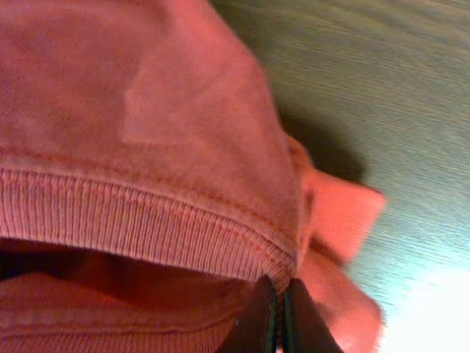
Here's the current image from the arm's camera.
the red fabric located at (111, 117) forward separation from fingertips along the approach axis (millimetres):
28
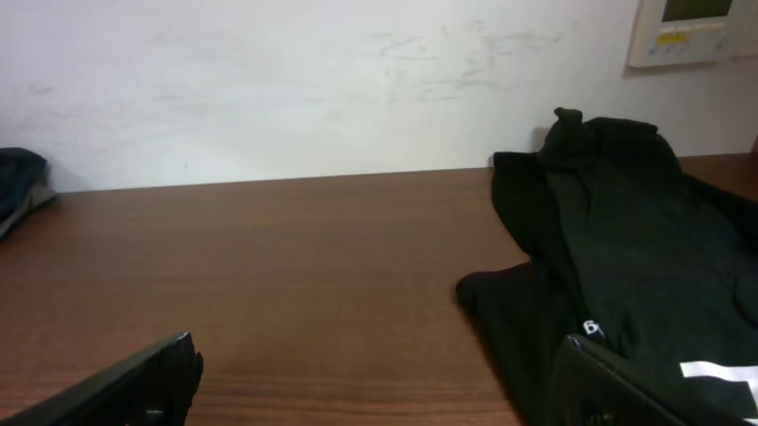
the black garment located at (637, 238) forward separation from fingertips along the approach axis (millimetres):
267
